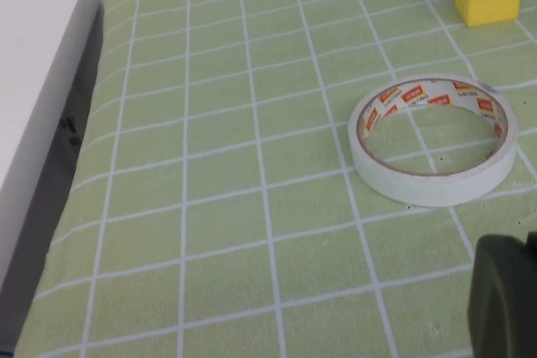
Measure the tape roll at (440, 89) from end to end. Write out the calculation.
True span ≈ 9.3 cm
Edges: (349, 140), (516, 140)
Span in pixels = 516 − 349 = 167 px
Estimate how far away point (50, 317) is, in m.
0.327
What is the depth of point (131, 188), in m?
0.394
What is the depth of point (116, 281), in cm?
33.7
